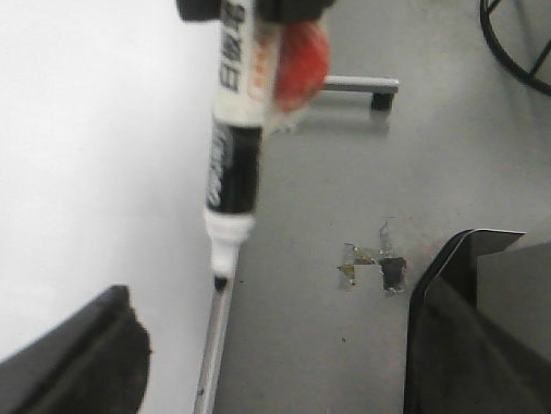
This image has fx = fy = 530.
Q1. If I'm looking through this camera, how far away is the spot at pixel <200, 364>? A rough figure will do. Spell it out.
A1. forty centimetres

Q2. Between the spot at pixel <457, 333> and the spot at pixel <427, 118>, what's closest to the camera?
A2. the spot at pixel <457, 333>

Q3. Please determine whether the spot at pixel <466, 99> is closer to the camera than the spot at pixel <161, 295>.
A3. no

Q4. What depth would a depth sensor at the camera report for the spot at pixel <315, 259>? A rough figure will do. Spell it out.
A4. one hundred eight centimetres

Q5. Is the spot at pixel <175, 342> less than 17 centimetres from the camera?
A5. no

